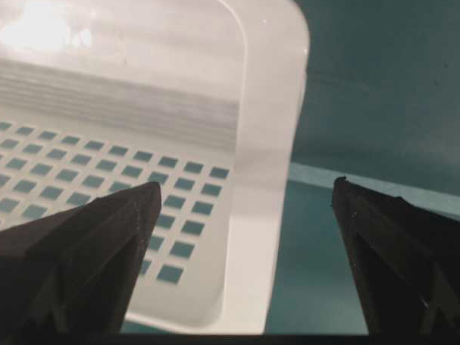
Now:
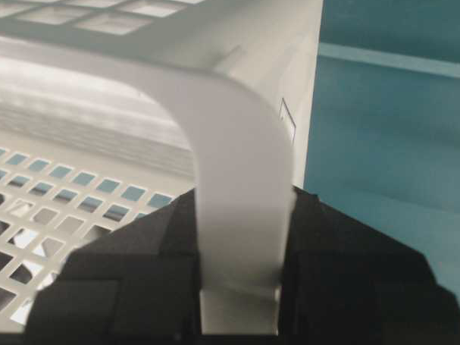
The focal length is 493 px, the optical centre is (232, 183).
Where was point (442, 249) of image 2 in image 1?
out of view
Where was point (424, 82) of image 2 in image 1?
[320, 203]
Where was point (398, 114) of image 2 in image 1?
[286, 242]
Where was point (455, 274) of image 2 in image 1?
out of view
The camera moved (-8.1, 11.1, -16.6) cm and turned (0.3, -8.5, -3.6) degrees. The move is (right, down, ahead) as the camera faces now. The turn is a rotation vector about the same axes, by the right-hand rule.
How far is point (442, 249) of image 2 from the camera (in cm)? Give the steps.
In image 1: out of view, so can't triangulate
Depth ≈ 53.5 cm
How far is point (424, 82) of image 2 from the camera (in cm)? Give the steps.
In image 1: (320, 203)
Lens distortion: small
Corrected for the turn = (320, 203) rotated by (-0.3, 8.5, 3.6) degrees = (396, 214)
Disparity in y = 214 − 82 = 132 px
Pixels from centre = 214 − 183 = 31 px
Depth = (focal length × move down − pixels from centre × move ahead) ÷ disparity = (493 × 11.1 − 31 × (-16.6)) ÷ 132 = (5472.3 − (-514.6)) ÷ 132 = 5986.9 ÷ 132 = 45.4 cm
